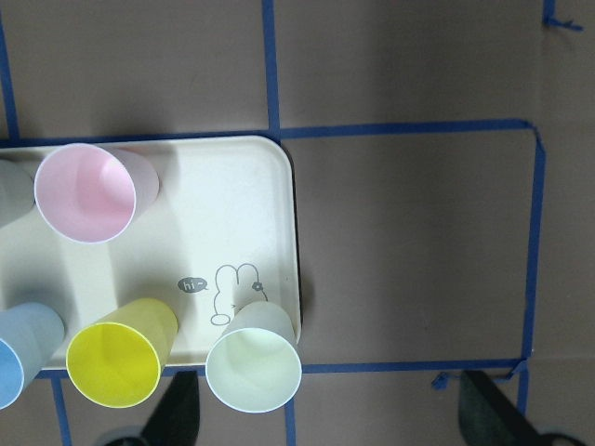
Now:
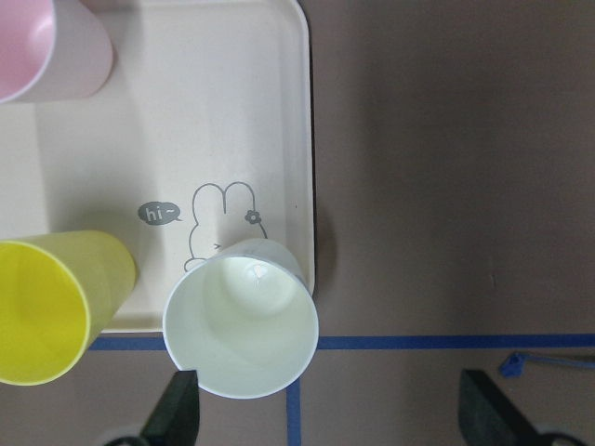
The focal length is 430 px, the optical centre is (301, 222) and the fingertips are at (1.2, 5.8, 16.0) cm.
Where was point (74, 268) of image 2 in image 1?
[147, 334]
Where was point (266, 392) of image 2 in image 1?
[270, 408]
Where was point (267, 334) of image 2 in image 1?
[270, 365]
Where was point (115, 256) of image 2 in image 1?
[167, 318]
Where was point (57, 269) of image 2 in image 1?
[136, 336]
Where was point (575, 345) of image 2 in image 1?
[483, 367]
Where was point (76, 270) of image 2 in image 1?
[148, 335]
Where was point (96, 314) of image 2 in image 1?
[161, 360]
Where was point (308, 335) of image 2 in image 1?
[295, 370]
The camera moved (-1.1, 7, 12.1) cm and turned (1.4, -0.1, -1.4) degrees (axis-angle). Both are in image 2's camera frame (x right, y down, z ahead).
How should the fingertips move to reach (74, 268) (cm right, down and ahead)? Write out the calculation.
Match in image 1: (147, 334)
Lens distortion: small
With the camera's turn undone = (147, 334) rotated by (-1.4, 0.1, 1.4) degrees = (144, 341)
Parallax in y = 341 − 268 = 73 px
Pixels from centre = 341 − 222 = 119 px
Depth = (focal length × move down − pixels from centre × move ahead) ÷ parallax = (430 × 7 − 119 × 12.1) ÷ 73 = (3010 − 1439.9) ÷ 73 = 1570.1 ÷ 73 = 21.5 cm
Right of the camera = (x − centre x) × depth ÷ focal length = (74 − 301) × 21.5 ÷ 430 = -11.3 cm
Down from the camera = (y − centre y) × depth ÷ focal length = (268 − 222) × 21.5 ÷ 430 = 2.3 cm
From the fingertips = (right, down, depth) − fingertips = (-11.3, 2.3, 21.5) − (1.2, 5.8, 16.0) = (-12.5, -3.5, 5.5) cm
Between the fingers? no
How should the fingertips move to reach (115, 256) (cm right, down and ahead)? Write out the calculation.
Match in image 1: (167, 318)
Lens distortion: small
With the camera's turn undone = (167, 318) rotated by (-1.4, 0.1, 1.4) degrees = (165, 326)
Parallax in y = 326 − 256 = 70 px
Pixels from centre = 326 − 222 = 104 px
Depth = (focal length × move down − pixels from centre × move ahead) ÷ parallax = (430 × 7 − 104 × 12.1) ÷ 70 = (3010 − 1258.4) ÷ 70 = 1751.6 ÷ 70 = 25.0 cm
Right of the camera = (x − centre x) × depth ÷ focal length = (115 − 301) × 25.0 ÷ 430 = -10.8 cm
Down from the camera = (y − centre y) × depth ÷ focal length = (256 − 222) × 25.0 ÷ 430 = 2.0 cm
From the fingertips = (right, down, depth) − fingertips = (-10.8, 2.0, 25.0) − (1.2, 5.8, 16.0) = (-12.0, -3.8, 9.0) cm
Between the fingers? no
